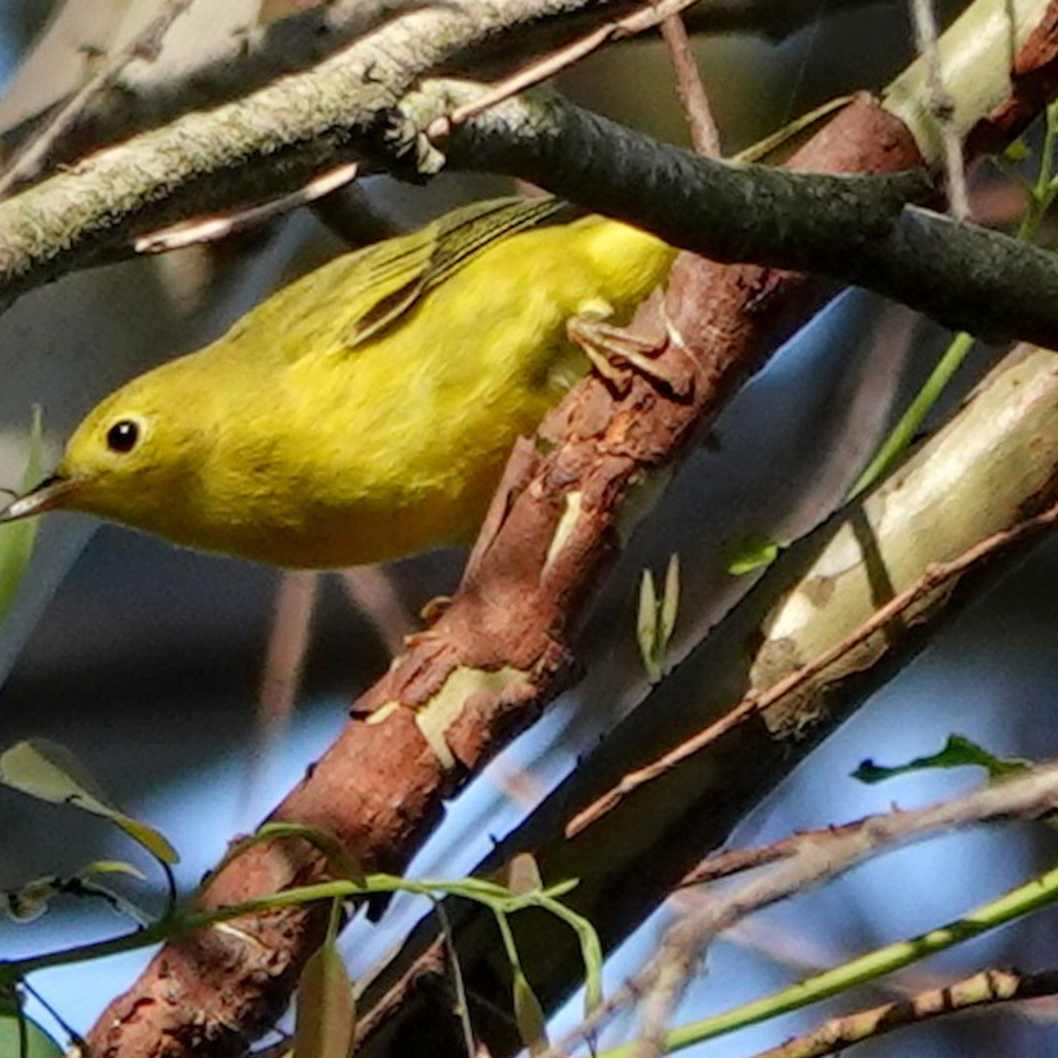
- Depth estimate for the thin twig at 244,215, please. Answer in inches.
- 15.4 in
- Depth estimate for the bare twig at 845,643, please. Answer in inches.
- 19.8 in
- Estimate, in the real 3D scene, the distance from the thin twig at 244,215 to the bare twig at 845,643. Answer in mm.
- 144 mm
